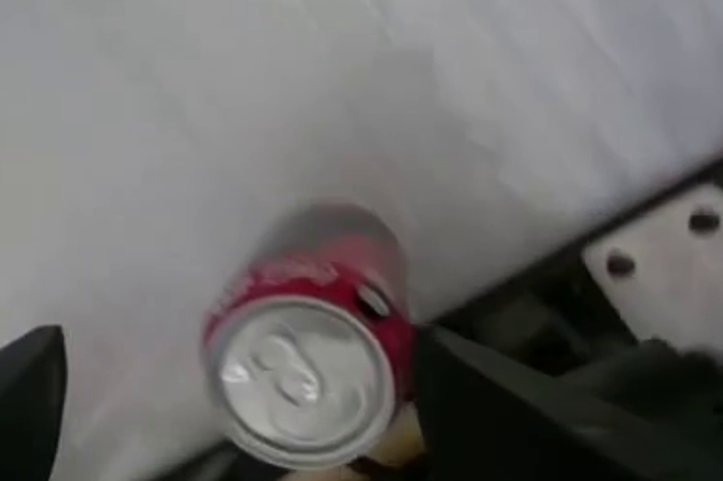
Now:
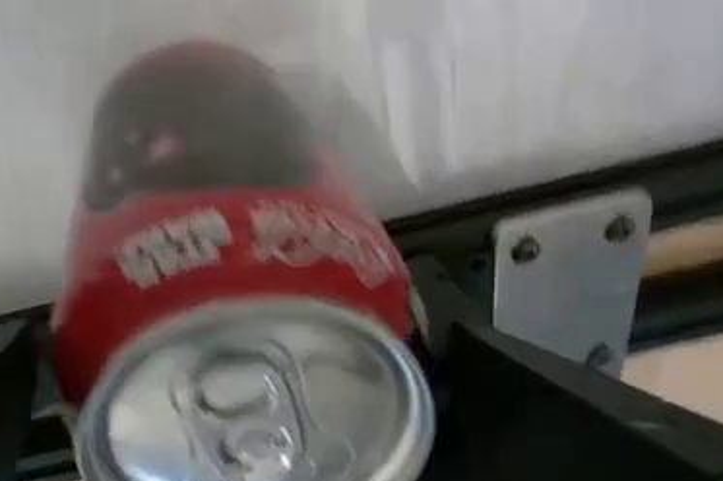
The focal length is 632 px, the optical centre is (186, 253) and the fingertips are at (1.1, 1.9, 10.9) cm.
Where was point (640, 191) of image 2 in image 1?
[709, 185]
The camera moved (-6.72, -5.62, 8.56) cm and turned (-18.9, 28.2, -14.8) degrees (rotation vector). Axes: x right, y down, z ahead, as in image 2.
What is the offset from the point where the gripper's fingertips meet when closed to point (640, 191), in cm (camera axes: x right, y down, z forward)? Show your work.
Match in image 1: (709, 185)
Lens distortion: small
Without the rotation = (709, 185) rotated by (18.9, -28.2, 14.8) degrees = (353, 80)
Disparity in x = 353 − 640 = -287 px
Pixels from centre = 353 − 186 = 167 px
Depth = (focal length × move right − pixels from centre × move ahead) ÷ disparity = (632 × (-6.72) − 167 × 8.56) ÷ (-287) = (-4247.04 − 1429.52) ÷ (-287) = -5676.56 ÷ (-287) = 19.8 cm
Right of the camera ≈ 14.4 cm
Down from the camera ≈ -2.0 cm
Offset = (right, down, depth) − fingertips = (14.4, -2.0, 19.8) − (1.1, 1.9, 10.9) = (13.3, -3.9, 8.9) cm
Would closing now pinch that exact spot? no
